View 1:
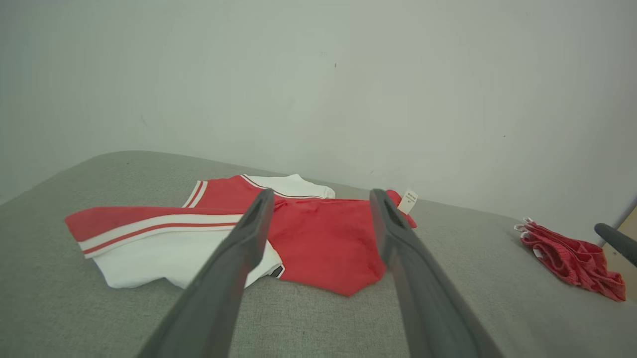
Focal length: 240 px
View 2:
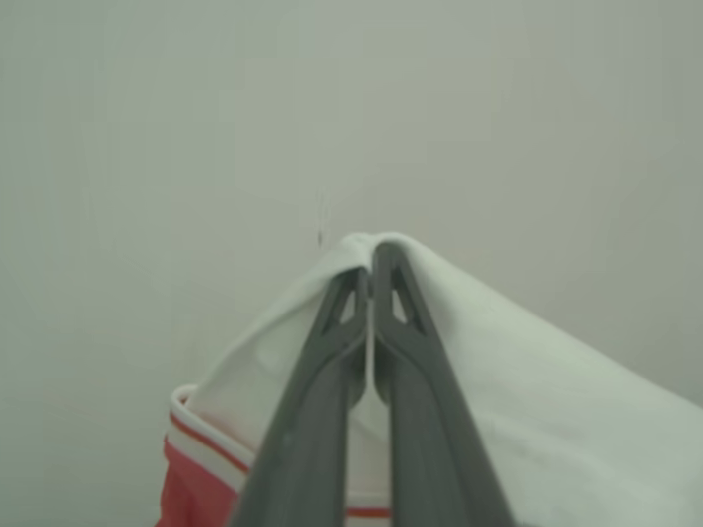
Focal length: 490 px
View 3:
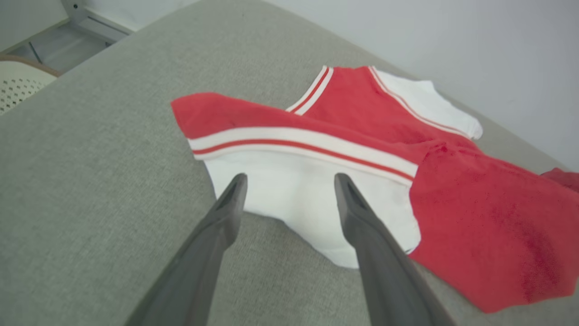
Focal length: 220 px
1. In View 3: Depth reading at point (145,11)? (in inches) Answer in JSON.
{"answer_in": 22.2}
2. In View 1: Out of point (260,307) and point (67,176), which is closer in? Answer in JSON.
{"answer": "point (260,307)"}
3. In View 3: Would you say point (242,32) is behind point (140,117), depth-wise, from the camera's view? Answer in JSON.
{"answer": true}
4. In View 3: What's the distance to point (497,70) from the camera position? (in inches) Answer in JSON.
{"answer_in": 15.4}
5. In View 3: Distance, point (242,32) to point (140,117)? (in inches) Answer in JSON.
{"answer_in": 6.7}
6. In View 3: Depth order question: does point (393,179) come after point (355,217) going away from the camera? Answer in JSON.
{"answer": true}
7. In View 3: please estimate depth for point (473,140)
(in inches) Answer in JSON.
{"answer_in": 10.7}
